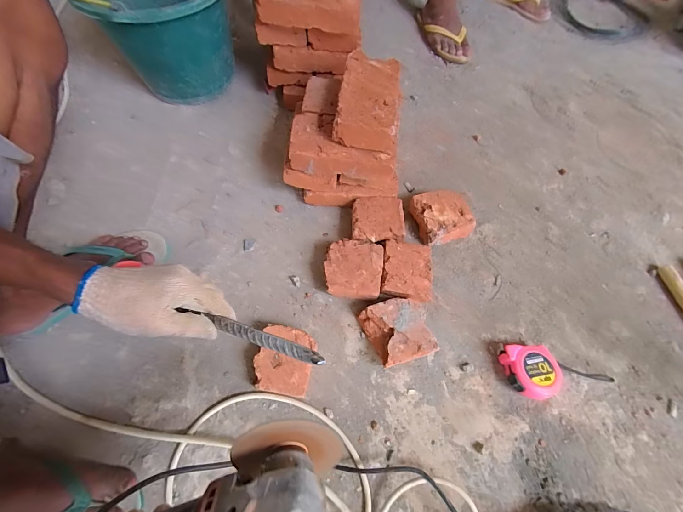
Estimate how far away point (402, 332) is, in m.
0.566
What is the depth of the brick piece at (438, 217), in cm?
70.5
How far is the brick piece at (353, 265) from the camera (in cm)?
63.7
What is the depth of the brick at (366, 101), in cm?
61.0
